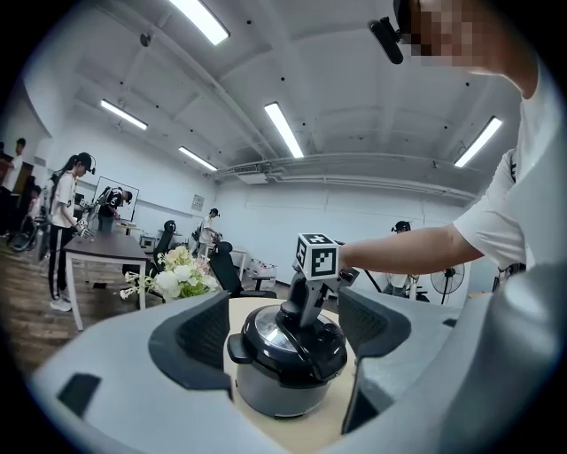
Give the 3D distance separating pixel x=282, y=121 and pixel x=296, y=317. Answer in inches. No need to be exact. 91 inches
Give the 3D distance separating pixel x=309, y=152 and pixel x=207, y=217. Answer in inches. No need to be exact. 131 inches
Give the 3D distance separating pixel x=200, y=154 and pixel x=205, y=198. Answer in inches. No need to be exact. 72 inches
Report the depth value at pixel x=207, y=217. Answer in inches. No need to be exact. About 129 inches from the camera.
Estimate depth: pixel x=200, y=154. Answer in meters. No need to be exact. Depth: 3.75 meters.
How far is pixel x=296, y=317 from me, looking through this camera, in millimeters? Roughly 260 millimeters from the viewpoint.
